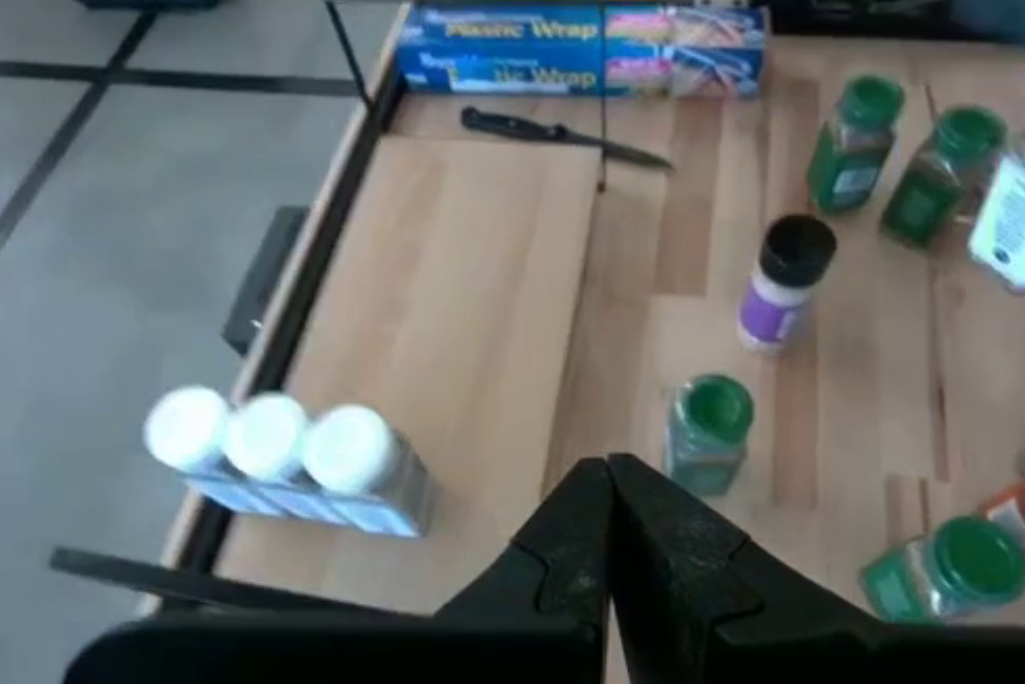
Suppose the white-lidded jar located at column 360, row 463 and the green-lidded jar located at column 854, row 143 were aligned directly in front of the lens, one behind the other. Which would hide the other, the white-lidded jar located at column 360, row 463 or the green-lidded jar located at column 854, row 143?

The white-lidded jar

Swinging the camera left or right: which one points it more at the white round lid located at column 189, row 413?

Left

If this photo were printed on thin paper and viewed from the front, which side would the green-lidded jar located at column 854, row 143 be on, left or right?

Right

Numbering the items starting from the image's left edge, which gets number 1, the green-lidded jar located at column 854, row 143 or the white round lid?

The white round lid

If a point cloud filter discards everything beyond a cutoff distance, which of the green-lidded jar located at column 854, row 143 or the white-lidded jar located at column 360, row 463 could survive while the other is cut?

The white-lidded jar

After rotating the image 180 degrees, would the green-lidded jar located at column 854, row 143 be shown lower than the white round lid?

Yes

